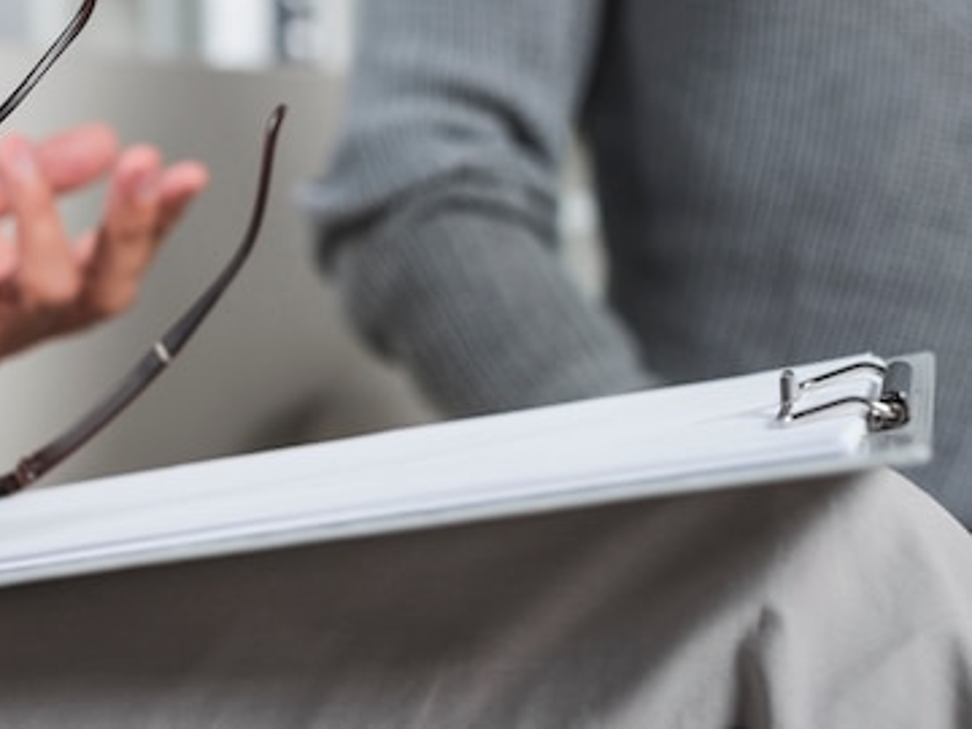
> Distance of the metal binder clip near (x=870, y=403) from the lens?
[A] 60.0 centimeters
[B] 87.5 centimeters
A
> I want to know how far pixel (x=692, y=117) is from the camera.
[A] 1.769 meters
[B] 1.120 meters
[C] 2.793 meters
B
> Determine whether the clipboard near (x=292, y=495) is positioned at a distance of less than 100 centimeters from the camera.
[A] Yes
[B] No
A
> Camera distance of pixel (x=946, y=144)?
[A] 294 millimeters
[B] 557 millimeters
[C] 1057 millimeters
C
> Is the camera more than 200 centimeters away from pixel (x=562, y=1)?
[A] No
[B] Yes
A
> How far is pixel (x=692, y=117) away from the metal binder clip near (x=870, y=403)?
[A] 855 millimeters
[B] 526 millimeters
B
